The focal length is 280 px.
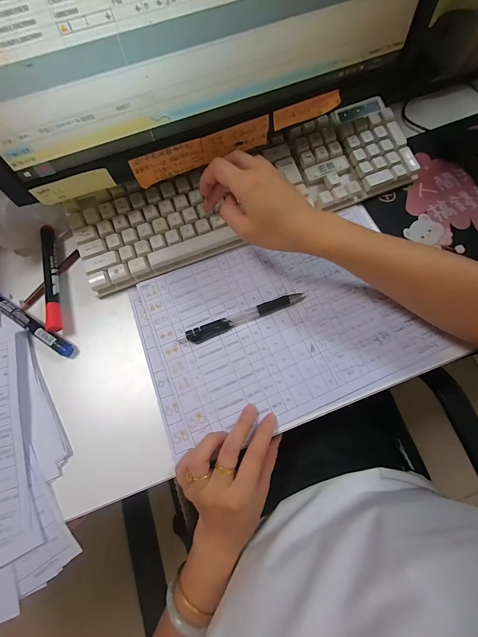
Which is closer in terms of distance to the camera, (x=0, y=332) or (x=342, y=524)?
(x=342, y=524)

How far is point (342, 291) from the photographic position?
0.33 m

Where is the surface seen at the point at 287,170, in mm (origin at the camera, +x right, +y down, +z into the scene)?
(60, -182, 345)

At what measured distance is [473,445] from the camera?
402 millimetres

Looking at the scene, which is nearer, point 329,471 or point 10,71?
point 10,71

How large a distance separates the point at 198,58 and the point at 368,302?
0.941 feet

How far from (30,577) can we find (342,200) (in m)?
0.51

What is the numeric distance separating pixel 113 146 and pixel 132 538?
0.48 metres

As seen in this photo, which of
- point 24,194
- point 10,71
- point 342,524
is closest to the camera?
point 10,71

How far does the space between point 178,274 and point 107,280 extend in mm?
80

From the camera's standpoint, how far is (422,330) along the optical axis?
1.004ft

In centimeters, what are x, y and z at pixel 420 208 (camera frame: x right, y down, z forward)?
(23.3, -14.1, 35.9)

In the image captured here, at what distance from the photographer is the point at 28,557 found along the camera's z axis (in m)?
0.26

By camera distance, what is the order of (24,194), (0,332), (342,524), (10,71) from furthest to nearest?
(0,332)
(24,194)
(342,524)
(10,71)

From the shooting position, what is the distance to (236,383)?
29.9 cm

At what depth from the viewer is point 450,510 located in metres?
0.21

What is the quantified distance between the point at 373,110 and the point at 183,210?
0.28 meters

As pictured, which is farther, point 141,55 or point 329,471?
point 329,471

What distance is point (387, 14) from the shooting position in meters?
0.26

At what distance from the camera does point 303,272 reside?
34.0 cm

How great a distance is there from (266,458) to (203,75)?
0.37 metres

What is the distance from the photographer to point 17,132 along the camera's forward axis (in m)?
0.24

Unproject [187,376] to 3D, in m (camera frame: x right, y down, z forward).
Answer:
(-0.056, 0.062, 0.304)
